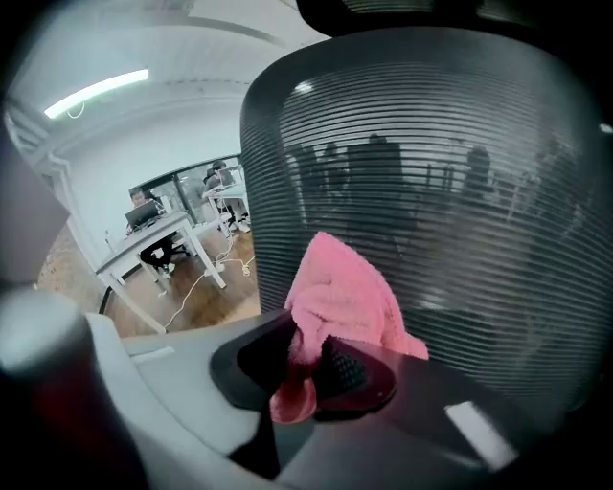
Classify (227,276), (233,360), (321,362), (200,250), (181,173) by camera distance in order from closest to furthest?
(233,360) → (321,362) → (200,250) → (227,276) → (181,173)

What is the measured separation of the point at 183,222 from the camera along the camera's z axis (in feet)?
2.754

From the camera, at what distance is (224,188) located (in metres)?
1.665

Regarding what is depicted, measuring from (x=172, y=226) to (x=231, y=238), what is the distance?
4.377 feet

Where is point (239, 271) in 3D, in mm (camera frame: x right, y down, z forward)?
(-711, 302, 1424)

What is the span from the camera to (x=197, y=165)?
7.597 ft

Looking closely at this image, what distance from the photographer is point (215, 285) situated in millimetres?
1277

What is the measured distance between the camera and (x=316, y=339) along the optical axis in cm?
7.8

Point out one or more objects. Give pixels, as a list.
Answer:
- black mesh backrest (460, 181)
- pink cloth (345, 293)

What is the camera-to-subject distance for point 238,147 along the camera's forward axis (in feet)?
9.269

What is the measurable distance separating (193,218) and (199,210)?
0.222 meters

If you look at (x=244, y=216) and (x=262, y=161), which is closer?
(x=262, y=161)

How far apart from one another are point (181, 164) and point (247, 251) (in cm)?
235.7

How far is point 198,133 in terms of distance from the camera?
2.069 metres

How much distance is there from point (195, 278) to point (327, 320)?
6.200 ft

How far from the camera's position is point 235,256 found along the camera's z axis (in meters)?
1.661

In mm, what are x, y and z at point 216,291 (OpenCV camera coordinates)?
(-863, 466, 1210)

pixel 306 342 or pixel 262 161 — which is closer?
pixel 306 342
